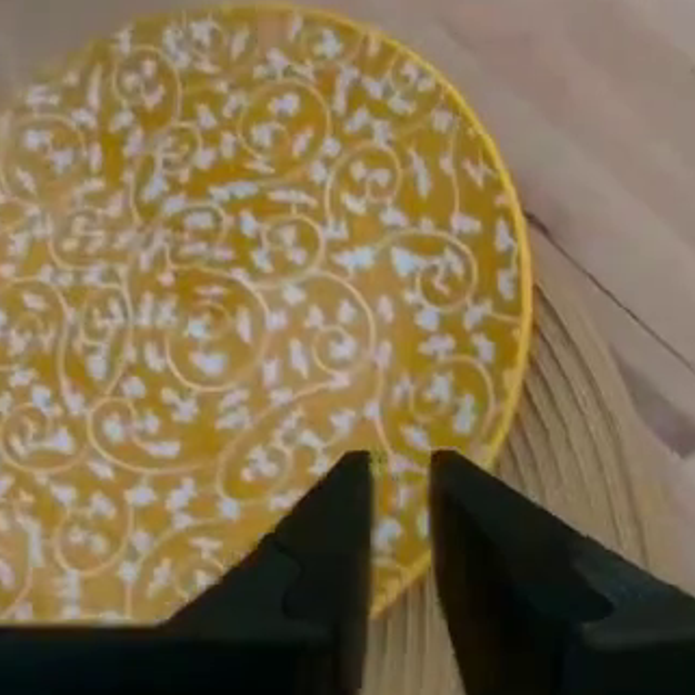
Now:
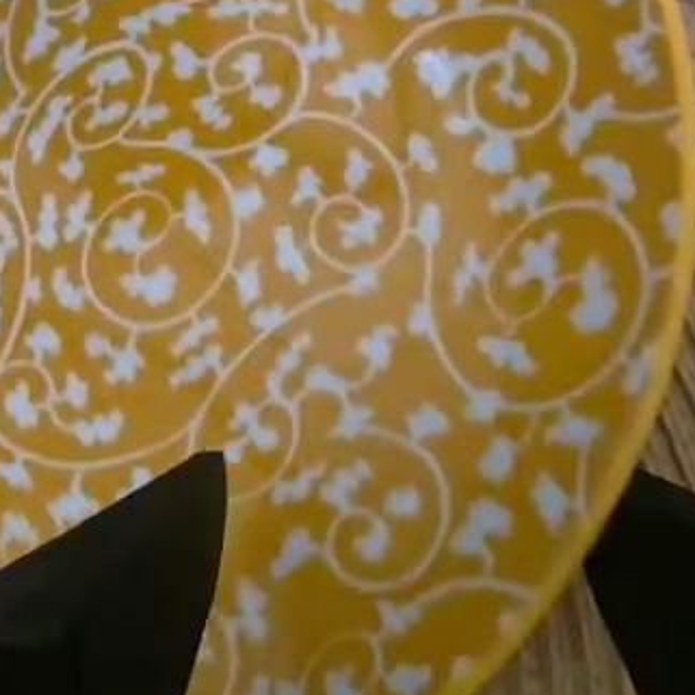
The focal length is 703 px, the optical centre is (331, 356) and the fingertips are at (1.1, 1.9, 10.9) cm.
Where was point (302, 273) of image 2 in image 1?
[304, 371]
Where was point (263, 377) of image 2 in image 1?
[272, 431]
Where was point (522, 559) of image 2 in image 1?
[405, 552]
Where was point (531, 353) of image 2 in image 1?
[428, 440]
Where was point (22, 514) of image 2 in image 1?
[106, 497]
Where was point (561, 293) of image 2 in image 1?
[449, 408]
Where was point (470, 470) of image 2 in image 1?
[386, 501]
